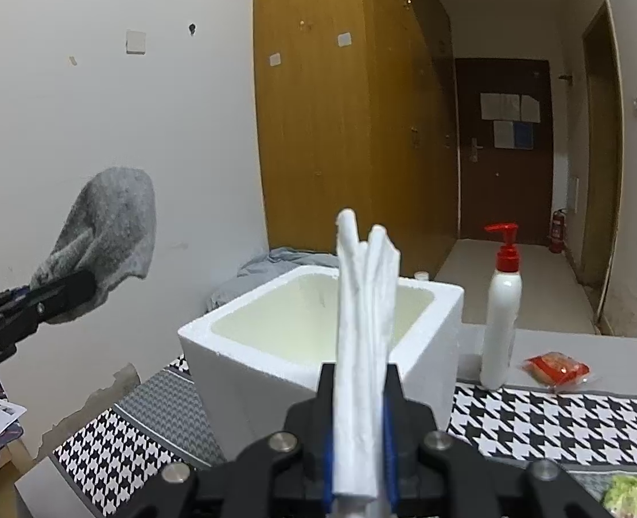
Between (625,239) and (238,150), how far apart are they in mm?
2023

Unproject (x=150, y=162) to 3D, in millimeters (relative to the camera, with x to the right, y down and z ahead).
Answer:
(-617, -354, 1149)

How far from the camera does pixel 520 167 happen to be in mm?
3181

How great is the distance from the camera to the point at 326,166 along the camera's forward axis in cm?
151.8

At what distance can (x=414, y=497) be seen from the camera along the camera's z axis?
0.192 feet

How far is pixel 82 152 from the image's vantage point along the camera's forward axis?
906mm

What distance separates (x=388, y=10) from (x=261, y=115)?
84.7 centimetres

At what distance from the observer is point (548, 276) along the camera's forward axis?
2.485m

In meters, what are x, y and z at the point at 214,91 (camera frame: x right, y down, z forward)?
(-0.464, -0.723, 1.358)

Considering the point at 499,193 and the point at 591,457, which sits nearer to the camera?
the point at 591,457

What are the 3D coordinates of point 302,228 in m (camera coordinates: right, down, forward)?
(-0.076, -0.146, 1.676)

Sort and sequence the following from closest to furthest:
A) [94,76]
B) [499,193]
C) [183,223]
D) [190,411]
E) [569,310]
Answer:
[190,411]
[94,76]
[183,223]
[569,310]
[499,193]

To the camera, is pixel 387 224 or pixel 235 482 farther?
pixel 387 224

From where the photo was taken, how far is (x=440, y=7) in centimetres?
257.1

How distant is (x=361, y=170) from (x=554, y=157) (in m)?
2.794

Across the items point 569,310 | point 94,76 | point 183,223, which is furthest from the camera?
point 569,310

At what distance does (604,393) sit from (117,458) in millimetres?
595

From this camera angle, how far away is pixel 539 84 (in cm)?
278.7

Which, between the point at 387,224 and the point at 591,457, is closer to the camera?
the point at 591,457

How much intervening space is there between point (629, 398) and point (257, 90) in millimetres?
1770

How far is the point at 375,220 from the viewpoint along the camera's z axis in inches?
58.89

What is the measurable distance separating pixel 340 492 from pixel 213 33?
1.673 m

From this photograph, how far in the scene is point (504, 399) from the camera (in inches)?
13.66
